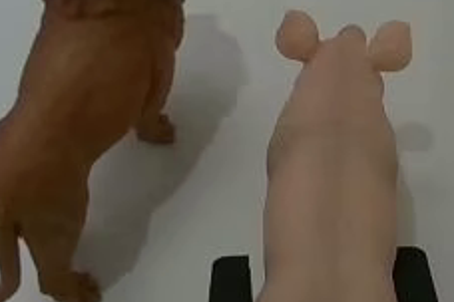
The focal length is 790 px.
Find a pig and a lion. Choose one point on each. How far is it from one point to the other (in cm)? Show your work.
Pig: pixel (331, 167), depth ≈ 16.7 cm
Lion: pixel (92, 76), depth ≈ 17.1 cm
Offset in the image plane ≈ 5.5 cm
Depth offset = 17.1 - 16.7 = 0.4 cm
Distance = sqrt(offset in the image plane^2 + depth offset^2) = sqrt(5.5^2 + 0.4^2) = 5.5 cm
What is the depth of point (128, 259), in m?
0.199
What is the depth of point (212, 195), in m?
0.209
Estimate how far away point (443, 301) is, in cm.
19.5
